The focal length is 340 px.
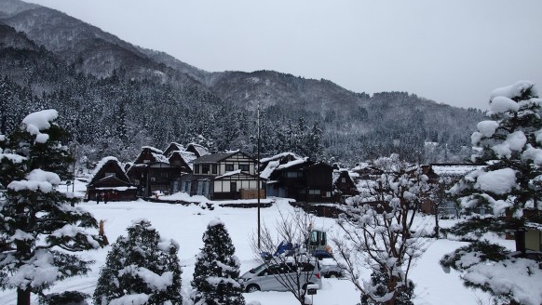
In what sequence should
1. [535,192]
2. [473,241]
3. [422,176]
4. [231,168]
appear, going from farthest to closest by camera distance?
[231,168], [422,176], [473,241], [535,192]

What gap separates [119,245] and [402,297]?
853 centimetres

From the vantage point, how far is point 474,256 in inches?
327

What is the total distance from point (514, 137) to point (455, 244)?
25.1m

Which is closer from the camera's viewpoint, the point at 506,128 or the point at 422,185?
the point at 506,128

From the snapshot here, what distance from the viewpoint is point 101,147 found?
3117 inches

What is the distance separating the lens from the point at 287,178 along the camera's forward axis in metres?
49.9

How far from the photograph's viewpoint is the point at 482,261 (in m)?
8.16

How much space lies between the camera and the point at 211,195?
4355 cm

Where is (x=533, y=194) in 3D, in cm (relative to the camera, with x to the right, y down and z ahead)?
(580, 94, 742)

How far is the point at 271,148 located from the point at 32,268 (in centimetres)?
6506

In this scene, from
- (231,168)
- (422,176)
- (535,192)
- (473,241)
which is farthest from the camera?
(231,168)

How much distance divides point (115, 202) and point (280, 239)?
28168mm

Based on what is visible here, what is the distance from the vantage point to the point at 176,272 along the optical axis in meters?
8.44

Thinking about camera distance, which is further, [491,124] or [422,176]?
[422,176]

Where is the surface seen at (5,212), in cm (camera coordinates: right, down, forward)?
(-717, 162, 905)

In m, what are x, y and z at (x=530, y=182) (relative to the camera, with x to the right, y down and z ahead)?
(5.82, 0.68, 7.53)

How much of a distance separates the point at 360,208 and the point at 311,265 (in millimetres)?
2679

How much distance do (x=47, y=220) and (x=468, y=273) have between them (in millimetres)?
11244

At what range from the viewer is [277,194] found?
170 ft

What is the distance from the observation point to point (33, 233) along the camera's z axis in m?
9.57

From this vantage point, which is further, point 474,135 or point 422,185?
point 422,185

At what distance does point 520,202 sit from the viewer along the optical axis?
7746 millimetres
